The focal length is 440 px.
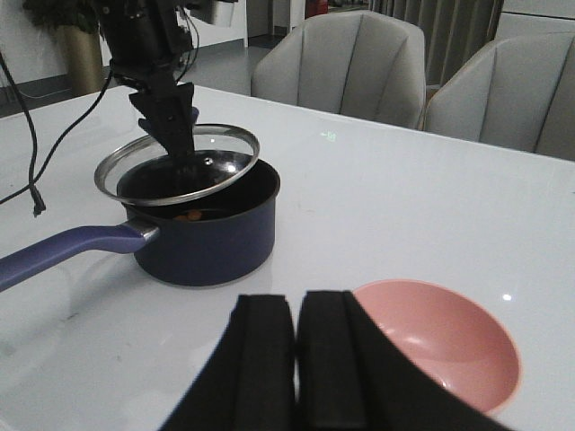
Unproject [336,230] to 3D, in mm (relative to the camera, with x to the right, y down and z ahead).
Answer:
(65, 31, 556)

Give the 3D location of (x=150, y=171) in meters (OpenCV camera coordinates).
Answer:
(-0.148, -0.037, 0.489)

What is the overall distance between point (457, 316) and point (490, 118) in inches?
32.07

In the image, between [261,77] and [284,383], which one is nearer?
[284,383]

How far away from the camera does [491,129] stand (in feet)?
3.444

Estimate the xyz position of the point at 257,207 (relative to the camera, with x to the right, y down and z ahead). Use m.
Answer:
(-0.027, 0.002, 0.427)

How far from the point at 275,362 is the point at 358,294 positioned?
1.001 ft

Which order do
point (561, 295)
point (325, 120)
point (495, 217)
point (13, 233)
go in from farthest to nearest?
1. point (325, 120)
2. point (495, 217)
3. point (13, 233)
4. point (561, 295)

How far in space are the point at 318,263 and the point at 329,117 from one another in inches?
20.35

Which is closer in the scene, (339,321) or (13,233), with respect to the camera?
(339,321)

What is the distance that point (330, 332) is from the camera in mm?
91

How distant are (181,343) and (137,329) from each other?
46mm

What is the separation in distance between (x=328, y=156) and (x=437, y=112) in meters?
0.406

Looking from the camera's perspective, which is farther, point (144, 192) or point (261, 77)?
point (261, 77)

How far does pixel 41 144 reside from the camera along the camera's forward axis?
30.39 inches

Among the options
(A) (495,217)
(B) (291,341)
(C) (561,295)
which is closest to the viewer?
(B) (291,341)

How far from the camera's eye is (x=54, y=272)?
0.475 m

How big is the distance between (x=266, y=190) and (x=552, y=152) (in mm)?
796

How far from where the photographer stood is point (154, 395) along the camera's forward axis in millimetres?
347

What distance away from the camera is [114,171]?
46.8 cm

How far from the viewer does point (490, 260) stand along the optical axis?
0.513 m

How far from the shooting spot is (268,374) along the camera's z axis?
0.077 metres

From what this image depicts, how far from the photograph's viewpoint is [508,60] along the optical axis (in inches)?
40.10
